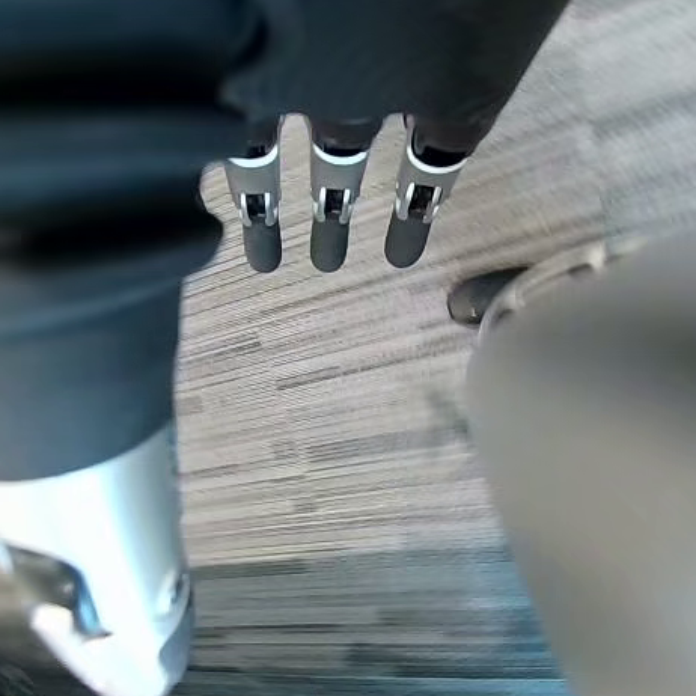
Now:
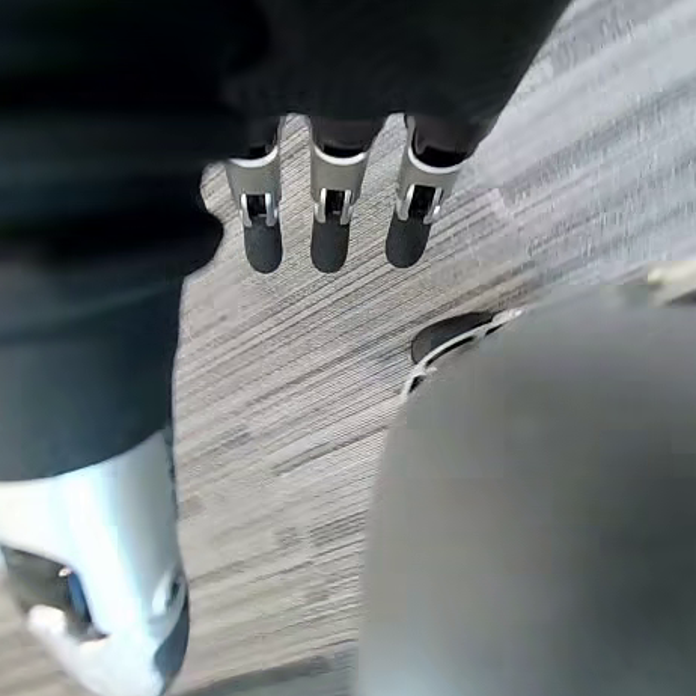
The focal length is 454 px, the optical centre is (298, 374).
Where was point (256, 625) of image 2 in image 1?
[241, 523]
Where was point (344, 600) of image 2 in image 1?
[331, 514]
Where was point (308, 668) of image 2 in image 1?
[284, 566]
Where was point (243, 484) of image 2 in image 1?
[247, 393]
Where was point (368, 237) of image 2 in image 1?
hidden
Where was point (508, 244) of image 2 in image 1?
[581, 183]
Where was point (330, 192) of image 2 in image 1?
on the gripper
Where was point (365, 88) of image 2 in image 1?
on the gripper
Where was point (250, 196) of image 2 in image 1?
on the gripper
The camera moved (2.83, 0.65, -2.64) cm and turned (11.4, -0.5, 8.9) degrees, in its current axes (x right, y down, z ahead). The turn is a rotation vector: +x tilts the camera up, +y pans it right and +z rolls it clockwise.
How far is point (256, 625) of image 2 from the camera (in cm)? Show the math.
Match in image 1: (241, 523)
Lens distortion: small
With the camera's turn undone = (241, 523) rotated by (-11.4, 0.5, -8.9) degrees = (273, 639)
Parallax in x = 273 − 256 = 17 px
Pixels from centre = 273 − 298 = -25 px
Depth = (focal length × move right − pixels from centre × move ahead) ÷ parallax = (454 × 2.83 − (-25) × (-2.64)) ÷ 17 = (1284.82 − 66) ÷ 17 = 1218.82 ÷ 17 = 71.7 cm
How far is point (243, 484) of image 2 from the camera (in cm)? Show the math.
Match in image 1: (247, 393)
Lens distortion: small
With the camera's turn undone = (247, 393) rotated by (-11.4, 0.5, -8.9) degrees = (260, 493)
Parallax in x = 260 − 243 = 17 px
Pixels from centre = 260 − 298 = -38 px
Depth = (focal length × move right − pixels from centre × move ahead) ÷ parallax = (454 × 2.83 − (-38) × (-2.64)) ÷ 17 = (1284.82 − 100.32) ÷ 17 = 1184.5 ÷ 17 = 69.7 cm
